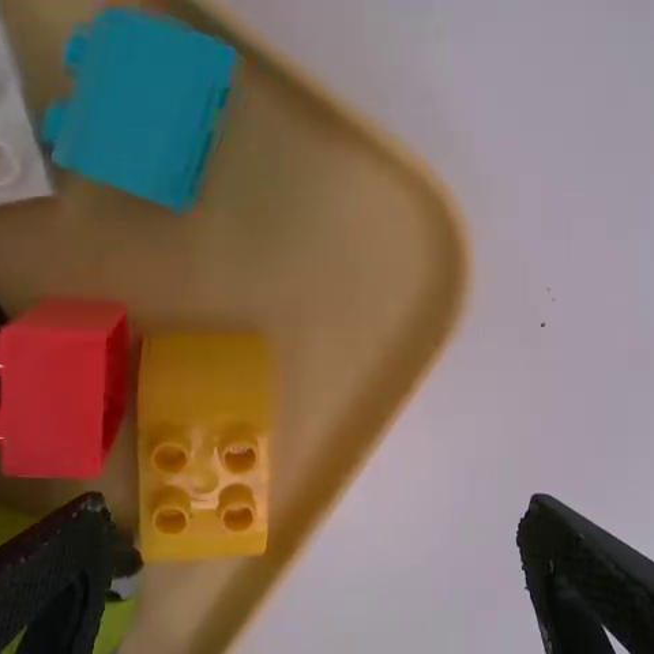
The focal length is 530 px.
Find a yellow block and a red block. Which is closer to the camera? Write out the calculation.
Yellow block: pixel (202, 382), depth ≈ 12.9 cm
Red block: pixel (60, 360), depth ≈ 10.7 cm
Depths: 10.7 < 12.9
Closer to the camera: red block
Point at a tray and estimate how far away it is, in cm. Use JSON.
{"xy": [323, 244], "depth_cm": 14.2}
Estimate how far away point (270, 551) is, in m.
0.161
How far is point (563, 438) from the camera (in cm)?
17.1
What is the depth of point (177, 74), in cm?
10.3
